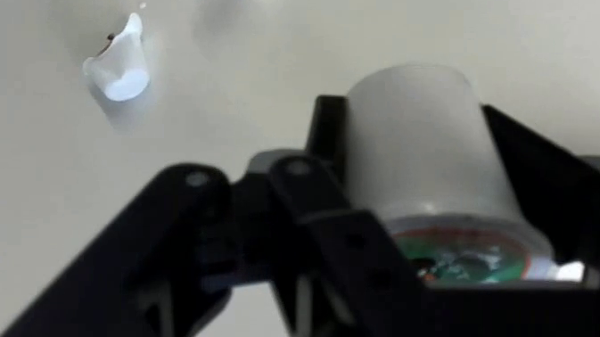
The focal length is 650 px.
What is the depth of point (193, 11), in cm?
39.3
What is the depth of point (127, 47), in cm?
37.9
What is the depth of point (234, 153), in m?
0.35
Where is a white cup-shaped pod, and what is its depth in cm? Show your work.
Pixel: (118, 66)
Opposite edges: (109, 43), (148, 81)
Span in pixels = sqrt((148 - 109)**2 + (81 - 43)**2) = 54 px
True span ~ 3.2 cm
Distance = focal length * true span / span in pixels = 650 * 3.2 / 54 = 38.5 cm
